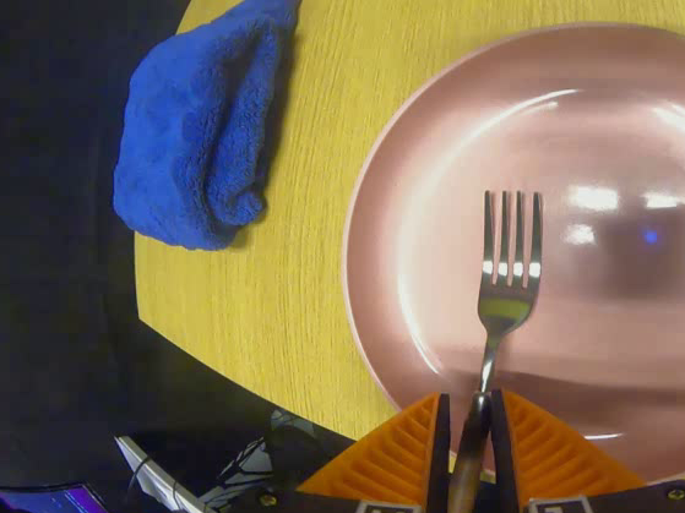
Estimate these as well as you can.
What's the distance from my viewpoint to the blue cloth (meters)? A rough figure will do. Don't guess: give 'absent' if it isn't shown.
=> 0.20
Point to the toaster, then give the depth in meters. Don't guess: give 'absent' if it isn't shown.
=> absent
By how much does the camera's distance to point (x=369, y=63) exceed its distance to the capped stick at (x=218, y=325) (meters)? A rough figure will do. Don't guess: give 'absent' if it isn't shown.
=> absent
